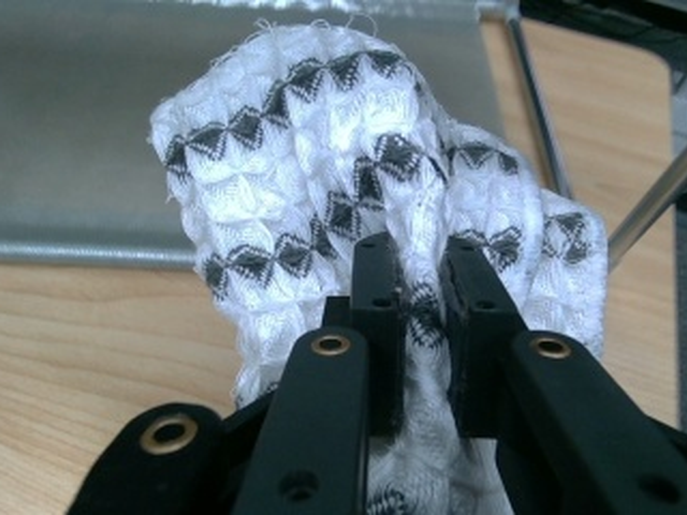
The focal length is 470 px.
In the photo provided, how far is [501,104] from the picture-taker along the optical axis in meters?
0.309

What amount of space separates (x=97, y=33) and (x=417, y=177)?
1.100 feet

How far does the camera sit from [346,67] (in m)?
0.105

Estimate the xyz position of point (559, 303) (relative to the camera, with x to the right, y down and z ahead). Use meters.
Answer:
(0.055, 0.012, 0.116)

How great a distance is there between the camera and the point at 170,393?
0.194m

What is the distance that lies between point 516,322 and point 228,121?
80 mm

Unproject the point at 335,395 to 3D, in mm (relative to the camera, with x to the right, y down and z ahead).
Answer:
(-1, 18, 61)

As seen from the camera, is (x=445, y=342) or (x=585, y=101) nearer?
(x=445, y=342)

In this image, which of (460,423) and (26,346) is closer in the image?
(460,423)

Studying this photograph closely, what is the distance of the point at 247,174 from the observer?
113 millimetres

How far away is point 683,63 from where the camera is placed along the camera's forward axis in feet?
4.769

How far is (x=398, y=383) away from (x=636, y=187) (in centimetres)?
25.8

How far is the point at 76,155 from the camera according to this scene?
26.7 cm

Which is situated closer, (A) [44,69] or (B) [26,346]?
(B) [26,346]

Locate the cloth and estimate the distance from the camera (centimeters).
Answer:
(372, 202), 10.6 centimeters

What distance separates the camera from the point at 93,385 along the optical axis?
19.5cm

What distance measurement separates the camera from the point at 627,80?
33.1cm

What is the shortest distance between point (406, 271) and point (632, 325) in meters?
0.176
